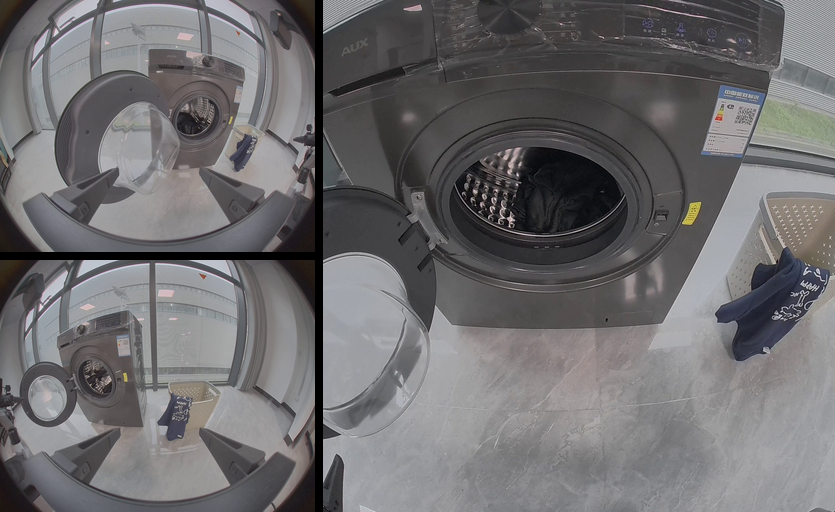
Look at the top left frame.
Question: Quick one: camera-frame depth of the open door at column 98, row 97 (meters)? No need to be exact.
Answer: 0.13 meters

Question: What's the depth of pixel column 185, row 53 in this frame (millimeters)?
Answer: 318 millimeters

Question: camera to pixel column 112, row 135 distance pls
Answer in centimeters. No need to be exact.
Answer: 17 centimeters

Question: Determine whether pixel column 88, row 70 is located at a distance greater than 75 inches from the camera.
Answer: no

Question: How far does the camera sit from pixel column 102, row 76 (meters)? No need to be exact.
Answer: 0.14 meters

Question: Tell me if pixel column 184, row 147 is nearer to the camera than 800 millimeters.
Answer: yes

